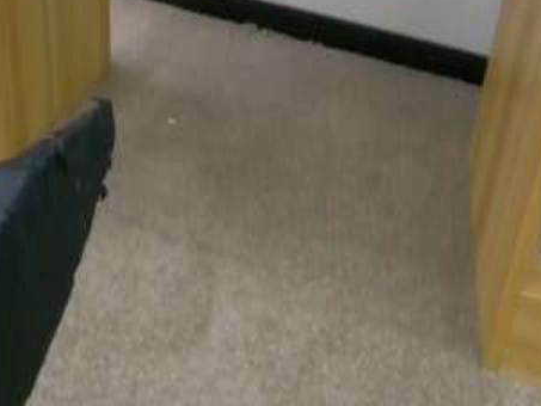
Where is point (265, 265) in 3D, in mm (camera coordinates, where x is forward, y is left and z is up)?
(812, 6, -63)

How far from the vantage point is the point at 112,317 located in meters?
0.726

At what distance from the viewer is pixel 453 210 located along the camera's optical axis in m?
0.936

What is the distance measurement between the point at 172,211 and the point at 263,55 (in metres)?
0.480

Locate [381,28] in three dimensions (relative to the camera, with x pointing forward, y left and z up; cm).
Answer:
(118.0, -23.1, 27.5)

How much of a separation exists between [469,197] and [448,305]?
0.223 m

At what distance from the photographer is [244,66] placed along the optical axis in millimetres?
1203

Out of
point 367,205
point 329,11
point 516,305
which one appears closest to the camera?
point 516,305

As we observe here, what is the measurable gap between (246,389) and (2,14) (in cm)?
48.6

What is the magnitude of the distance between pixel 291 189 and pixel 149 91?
334 mm

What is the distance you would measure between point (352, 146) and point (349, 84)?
0.561ft

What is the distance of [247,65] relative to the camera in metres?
1.205

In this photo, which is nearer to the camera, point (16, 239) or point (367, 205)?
point (16, 239)

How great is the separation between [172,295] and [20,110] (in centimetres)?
32.0

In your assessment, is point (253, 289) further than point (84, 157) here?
Yes

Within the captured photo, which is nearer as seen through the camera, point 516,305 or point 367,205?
point 516,305

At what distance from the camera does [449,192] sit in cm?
95.9

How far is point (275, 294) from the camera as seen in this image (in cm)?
77.9

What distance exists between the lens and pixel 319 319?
29.87 inches

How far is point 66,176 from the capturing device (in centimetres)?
11.2

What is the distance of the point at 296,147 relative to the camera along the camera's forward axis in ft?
3.311

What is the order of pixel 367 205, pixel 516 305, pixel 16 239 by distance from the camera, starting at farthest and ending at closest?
pixel 367 205
pixel 516 305
pixel 16 239

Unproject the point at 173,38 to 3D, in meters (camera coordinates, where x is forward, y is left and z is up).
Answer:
(1.252, 0.210, 0.270)
